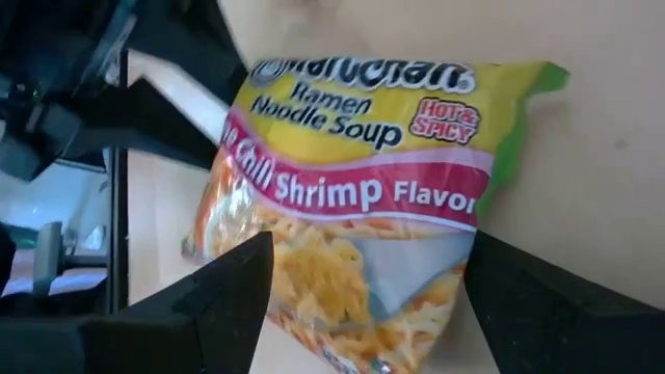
Check: the point at <472, 247> nearer than 6 centimeters to camera? (yes/no)
=> no
The point at <236, 39> or the point at <248, 214>, which one's closer?
=> the point at <248, 214>
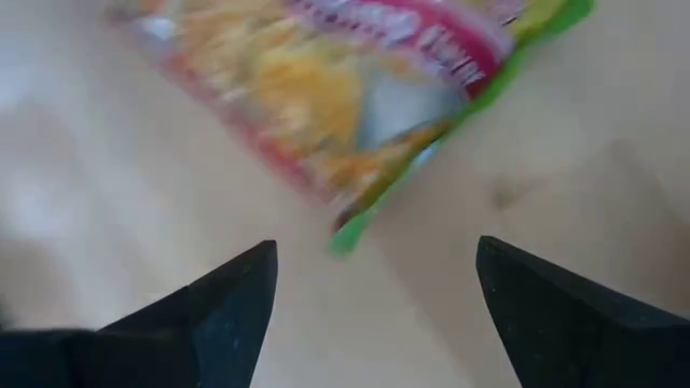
Check: the point at <45, 303> nearer than 34 centimeters to camera? (yes/no)
=> yes
The point at <387, 132> or the point at <581, 288>, which one's closer?
=> the point at <581, 288>
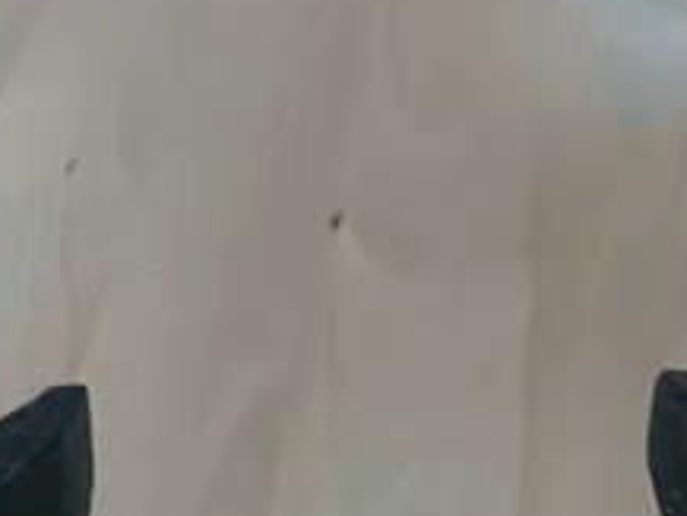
Check: the point at <495, 384> nearer than 50 centimeters to camera? (yes/no)
=> yes
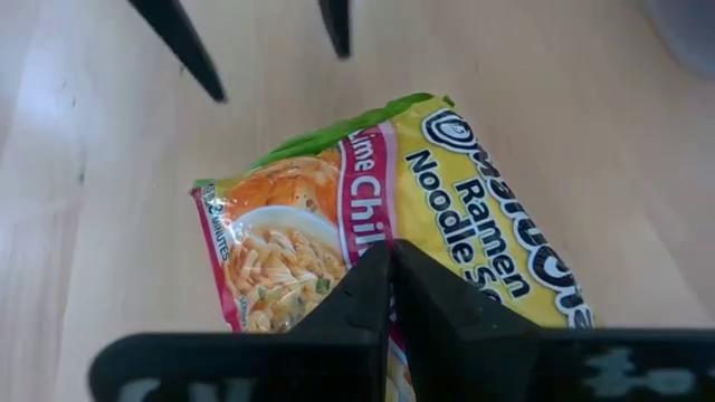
Check: the point at <525, 115> nearer than 20 centimeters to camera? (yes/no)
=> yes
